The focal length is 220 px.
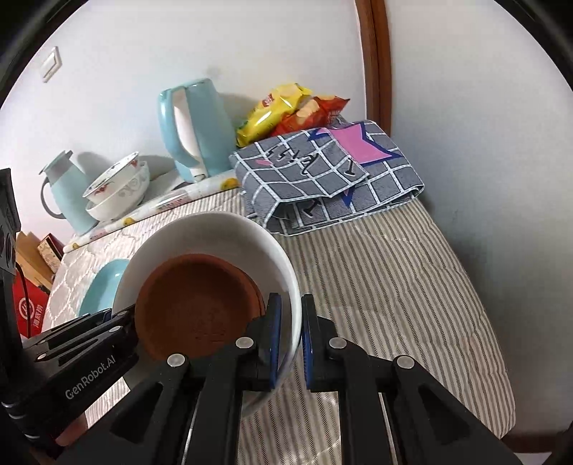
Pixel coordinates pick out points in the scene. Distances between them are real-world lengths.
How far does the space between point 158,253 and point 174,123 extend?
0.256 metres

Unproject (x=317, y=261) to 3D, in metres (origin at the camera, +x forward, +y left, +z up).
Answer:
(0.268, -0.033, -0.022)

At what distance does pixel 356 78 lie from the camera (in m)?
0.429

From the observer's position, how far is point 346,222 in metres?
0.301

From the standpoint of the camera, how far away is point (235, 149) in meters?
0.410

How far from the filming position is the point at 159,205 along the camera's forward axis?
374mm

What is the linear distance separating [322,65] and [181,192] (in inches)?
17.22

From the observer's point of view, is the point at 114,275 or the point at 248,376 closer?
the point at 248,376

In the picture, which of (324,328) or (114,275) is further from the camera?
(114,275)

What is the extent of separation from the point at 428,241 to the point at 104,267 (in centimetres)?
50.7

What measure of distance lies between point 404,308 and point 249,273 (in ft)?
0.582

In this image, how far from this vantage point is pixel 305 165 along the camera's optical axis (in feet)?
1.065

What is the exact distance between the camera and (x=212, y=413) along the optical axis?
4.3 cm

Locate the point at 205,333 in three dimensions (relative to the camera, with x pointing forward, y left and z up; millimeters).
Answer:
(111, 48, -51)

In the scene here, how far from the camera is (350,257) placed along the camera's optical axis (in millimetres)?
263

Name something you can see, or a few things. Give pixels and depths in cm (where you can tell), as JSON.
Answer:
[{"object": "brown bowl", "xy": [196, 303], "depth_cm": 11.7}, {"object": "light-blue flask", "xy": [66, 189]}]

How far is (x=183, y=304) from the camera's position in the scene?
0.376 feet

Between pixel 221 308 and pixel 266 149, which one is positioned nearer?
pixel 221 308
